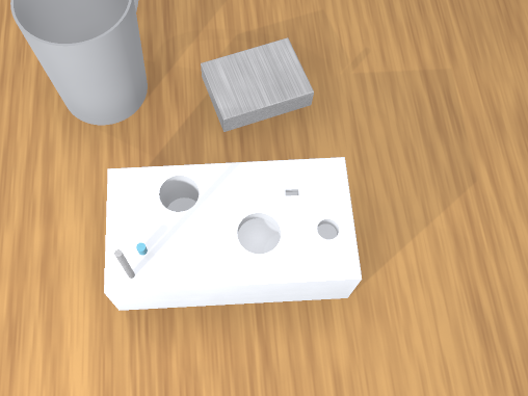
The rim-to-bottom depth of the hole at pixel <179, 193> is 41 millimeters.
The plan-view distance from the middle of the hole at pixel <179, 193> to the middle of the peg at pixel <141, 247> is 49 millimeters.
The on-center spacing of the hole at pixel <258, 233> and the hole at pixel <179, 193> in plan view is 65 millimeters.
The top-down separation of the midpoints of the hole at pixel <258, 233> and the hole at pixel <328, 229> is 49 millimeters.
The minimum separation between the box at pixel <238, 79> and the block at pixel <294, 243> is 57 millimeters.
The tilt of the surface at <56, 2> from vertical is 3°.
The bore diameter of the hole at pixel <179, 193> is 29 millimeters.
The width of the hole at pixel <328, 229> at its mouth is 15 millimeters.
